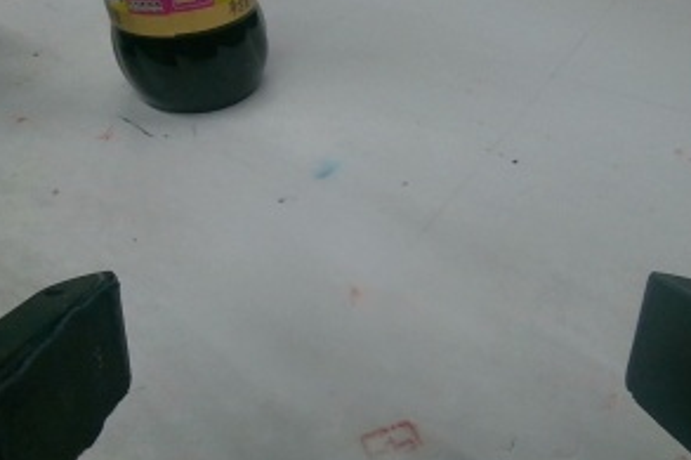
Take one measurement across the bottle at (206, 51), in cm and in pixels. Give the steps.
Real size ≈ 6.4 cm
Edges: (114, 51), (267, 51)
Size in the image = 267 - 114 = 153 px
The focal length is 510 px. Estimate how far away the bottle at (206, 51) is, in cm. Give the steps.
Distance = focal length * real size / size in the image = 510 * 6.4 / 153 = 21.3 cm
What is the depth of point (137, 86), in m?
0.220
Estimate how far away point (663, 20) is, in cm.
28.3
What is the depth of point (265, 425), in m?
0.130
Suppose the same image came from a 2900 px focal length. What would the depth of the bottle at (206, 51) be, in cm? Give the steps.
Distance = focal length * real size / size in the image = 2900 * 6.4 / 153 = 121.3 cm
